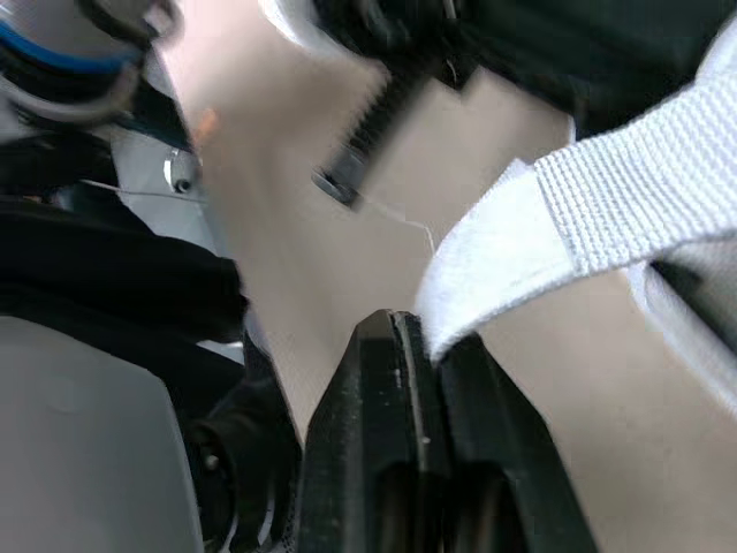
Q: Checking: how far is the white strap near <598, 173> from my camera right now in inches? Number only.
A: 2.5
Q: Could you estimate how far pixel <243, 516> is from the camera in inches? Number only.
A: 10.4
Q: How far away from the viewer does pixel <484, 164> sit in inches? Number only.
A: 6.0
